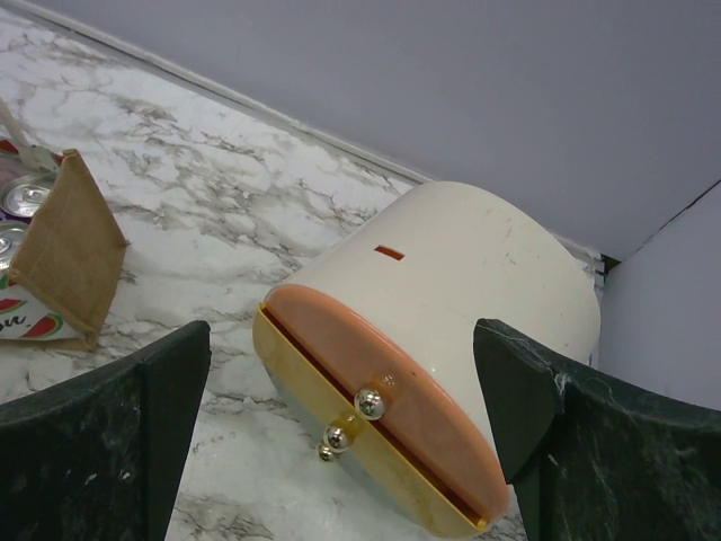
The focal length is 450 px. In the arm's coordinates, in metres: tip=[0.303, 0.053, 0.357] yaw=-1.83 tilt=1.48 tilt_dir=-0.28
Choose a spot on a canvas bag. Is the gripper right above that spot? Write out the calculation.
Canvas bag: pixel (61, 276)
Going straight down, the gripper lands at: (277, 488)
Offset right in the image ≈ -0.212 m
Offset up in the image ≈ 0.152 m
Image right, in the arm's axes = (cos(yaw), sin(yaw)) = (cos(-1.83), sin(-1.83)) = (-0.256, -0.967)
Image up, in the arm's axes = (-sin(yaw), cos(yaw)) = (0.967, -0.256)
Move = offset right · image right + offset up · image up = -0.212 · (-0.256, -0.967) + 0.152 · (0.967, -0.256) = (0.201, 0.166) m
Goal = tip + move = (0.303, 0.053) + (0.201, 0.166) = (0.504, 0.219) m
Distance to move = √(0.201² + 0.166²) = 0.261 m
Lined up (within 0.02 m)? 0.261 ≥ 0.02, so no
